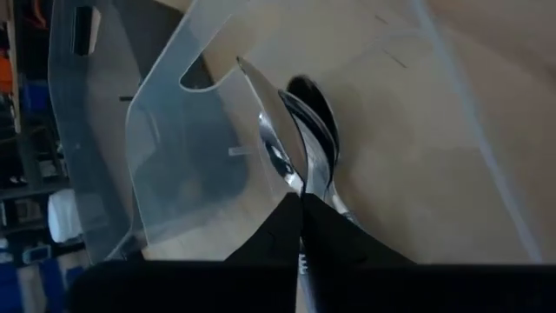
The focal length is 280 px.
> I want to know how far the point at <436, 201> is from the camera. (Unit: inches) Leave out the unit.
4.8
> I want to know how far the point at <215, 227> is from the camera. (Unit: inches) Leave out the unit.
9.6
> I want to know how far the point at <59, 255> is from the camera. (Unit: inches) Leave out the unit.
140.2
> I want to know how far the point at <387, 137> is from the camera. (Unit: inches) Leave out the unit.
5.2
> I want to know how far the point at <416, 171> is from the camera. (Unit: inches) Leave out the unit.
4.9
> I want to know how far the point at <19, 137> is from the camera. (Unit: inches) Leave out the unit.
122.4
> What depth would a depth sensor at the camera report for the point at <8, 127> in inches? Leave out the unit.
121.2
